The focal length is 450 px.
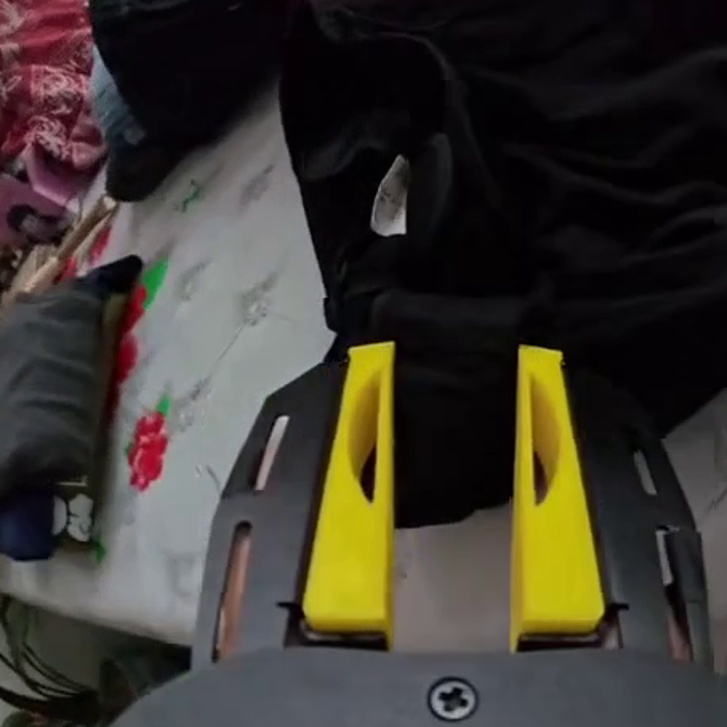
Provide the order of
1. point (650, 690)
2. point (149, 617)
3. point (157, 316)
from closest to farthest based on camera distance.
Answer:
point (650, 690), point (149, 617), point (157, 316)

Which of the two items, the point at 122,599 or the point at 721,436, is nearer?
the point at 721,436

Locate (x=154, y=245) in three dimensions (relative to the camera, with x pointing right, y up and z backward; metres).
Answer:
(-0.278, 0.148, -0.554)

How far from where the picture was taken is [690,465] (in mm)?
157

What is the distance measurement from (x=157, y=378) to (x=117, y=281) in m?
0.172

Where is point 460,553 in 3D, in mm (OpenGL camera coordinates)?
(46, -97, -213)

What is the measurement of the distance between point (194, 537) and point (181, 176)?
0.476 metres

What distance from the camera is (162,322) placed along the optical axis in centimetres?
47.1

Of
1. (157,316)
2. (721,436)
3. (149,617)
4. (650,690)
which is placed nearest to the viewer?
(650,690)

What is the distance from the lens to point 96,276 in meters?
0.496

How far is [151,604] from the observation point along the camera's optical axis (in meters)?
0.358

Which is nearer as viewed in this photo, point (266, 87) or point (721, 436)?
point (721, 436)

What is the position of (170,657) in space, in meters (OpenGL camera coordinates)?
(-0.582, -0.813, -1.079)

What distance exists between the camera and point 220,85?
1.552 ft

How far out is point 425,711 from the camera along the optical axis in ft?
0.152

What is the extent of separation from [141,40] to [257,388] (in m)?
0.414

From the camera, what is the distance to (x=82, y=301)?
0.450 m

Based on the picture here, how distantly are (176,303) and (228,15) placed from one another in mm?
324

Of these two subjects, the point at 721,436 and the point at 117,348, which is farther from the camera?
the point at 117,348

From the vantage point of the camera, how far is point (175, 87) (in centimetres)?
45.9

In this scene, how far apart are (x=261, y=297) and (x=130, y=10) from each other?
1.237 ft

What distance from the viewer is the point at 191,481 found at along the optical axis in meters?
0.360

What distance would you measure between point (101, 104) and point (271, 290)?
1.407ft
